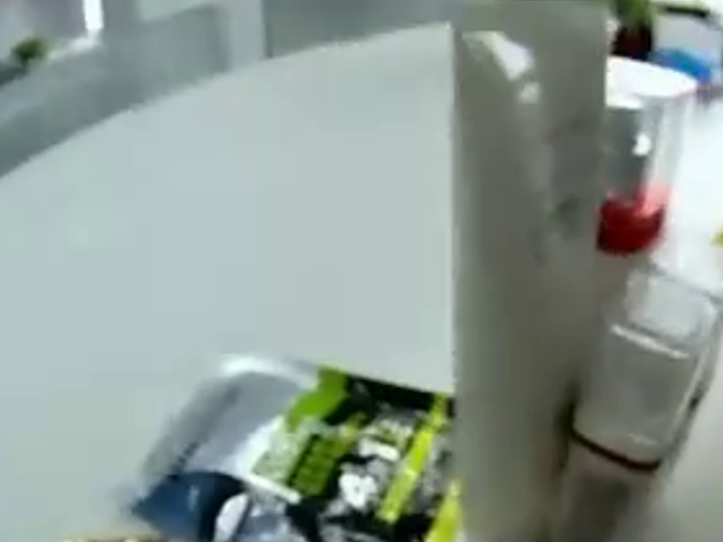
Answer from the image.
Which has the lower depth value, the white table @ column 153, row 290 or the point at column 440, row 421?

Should be the point at column 440, row 421.

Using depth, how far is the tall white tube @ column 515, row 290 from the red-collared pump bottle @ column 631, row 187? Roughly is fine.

It's about 59 millimeters.

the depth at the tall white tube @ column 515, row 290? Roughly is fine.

I'd estimate 105 millimeters.

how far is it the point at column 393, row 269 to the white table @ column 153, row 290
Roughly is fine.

I'd say 181 millimeters.

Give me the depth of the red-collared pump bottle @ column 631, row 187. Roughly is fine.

Depth: 136 millimeters.

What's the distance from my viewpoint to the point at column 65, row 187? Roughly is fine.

The point at column 65, row 187 sits about 672 millimeters away.

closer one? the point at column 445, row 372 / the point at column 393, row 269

the point at column 445, row 372

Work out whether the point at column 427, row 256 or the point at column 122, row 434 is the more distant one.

The point at column 427, row 256 lies farther out.

